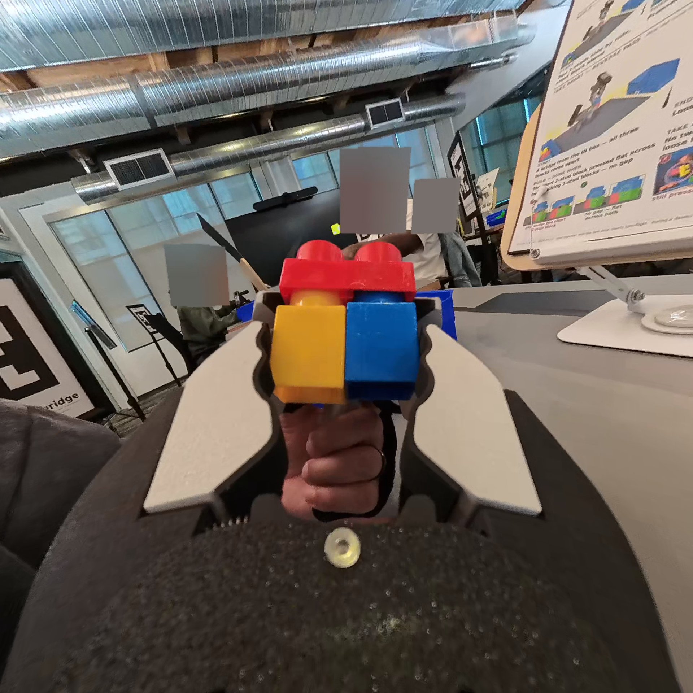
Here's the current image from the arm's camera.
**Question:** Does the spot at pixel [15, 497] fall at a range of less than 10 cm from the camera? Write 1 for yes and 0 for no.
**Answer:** 0

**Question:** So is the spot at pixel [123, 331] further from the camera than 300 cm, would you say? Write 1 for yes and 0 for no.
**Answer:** 1

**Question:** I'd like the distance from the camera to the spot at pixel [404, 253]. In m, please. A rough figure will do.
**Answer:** About 1.27 m.

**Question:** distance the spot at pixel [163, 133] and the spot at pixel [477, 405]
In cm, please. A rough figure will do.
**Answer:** About 517 cm.

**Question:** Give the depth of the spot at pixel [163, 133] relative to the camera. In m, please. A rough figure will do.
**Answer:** About 3.74 m.

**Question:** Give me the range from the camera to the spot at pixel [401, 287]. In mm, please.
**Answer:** About 134 mm.

